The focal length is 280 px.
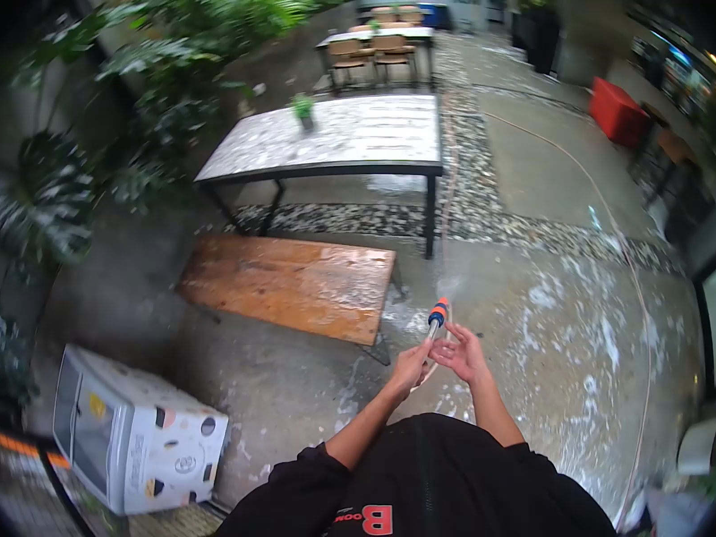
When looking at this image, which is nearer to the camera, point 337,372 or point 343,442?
point 343,442

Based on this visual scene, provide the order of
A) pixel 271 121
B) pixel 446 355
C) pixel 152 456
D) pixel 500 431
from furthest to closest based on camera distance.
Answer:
pixel 271 121 > pixel 152 456 > pixel 446 355 > pixel 500 431

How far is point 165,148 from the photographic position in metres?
1.092

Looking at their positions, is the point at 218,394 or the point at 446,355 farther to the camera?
the point at 218,394

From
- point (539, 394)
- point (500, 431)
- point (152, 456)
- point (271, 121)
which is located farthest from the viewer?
point (271, 121)

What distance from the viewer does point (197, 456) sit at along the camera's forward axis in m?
0.946

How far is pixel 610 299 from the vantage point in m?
1.169

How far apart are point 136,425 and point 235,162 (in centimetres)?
126.1

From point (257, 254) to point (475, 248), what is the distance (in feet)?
4.051

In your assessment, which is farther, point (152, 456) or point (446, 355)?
point (152, 456)

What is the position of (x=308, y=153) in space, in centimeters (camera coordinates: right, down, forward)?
(-20.9, -49.1, 108.9)

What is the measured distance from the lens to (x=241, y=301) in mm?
1094

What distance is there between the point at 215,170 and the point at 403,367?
1.297 m

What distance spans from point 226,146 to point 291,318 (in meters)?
1.092

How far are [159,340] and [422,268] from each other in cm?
175.2

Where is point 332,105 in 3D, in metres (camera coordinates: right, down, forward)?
(-0.133, -0.883, 1.291)

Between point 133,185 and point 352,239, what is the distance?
4.311 feet

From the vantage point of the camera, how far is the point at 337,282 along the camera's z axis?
3.537 ft

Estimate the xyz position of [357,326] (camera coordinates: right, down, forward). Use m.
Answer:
(-0.003, 0.199, 0.938)

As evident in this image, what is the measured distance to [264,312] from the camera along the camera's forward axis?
1.056 metres

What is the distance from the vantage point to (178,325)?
155.1 centimetres

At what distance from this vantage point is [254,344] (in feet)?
5.005

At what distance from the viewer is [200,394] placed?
136.4 cm
